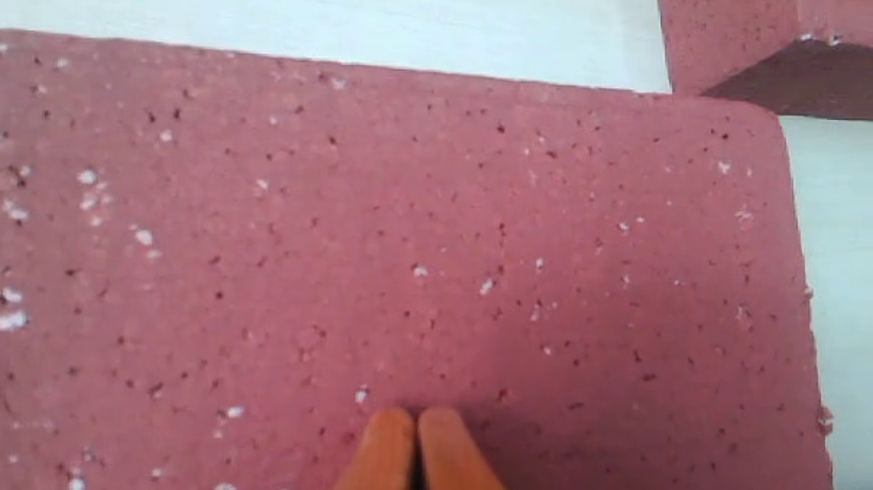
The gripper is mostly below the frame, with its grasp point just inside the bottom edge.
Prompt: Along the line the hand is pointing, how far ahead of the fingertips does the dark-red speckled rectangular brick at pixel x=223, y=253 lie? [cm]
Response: 0.9cm in the pointing direction.

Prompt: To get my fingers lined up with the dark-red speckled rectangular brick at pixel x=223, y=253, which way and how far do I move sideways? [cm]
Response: Probably 3.2cm to the left.

